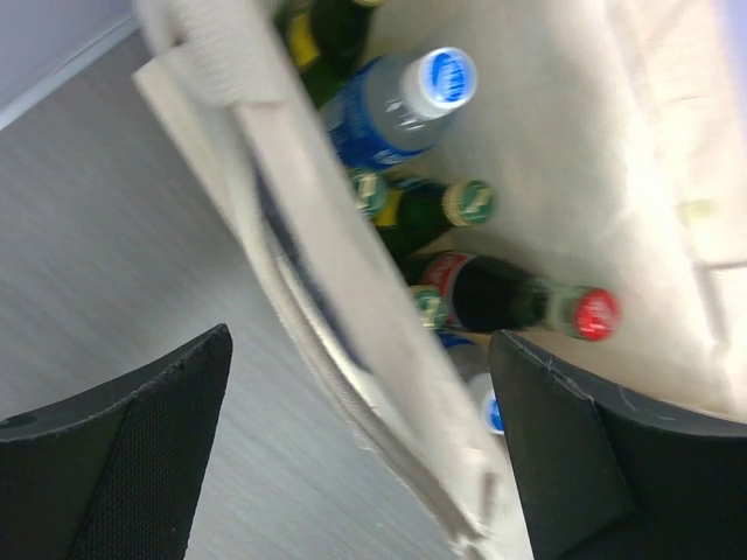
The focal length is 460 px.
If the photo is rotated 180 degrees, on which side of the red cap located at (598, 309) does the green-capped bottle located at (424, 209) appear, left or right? Right.
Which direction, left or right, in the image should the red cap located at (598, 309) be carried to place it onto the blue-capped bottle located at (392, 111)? Left.
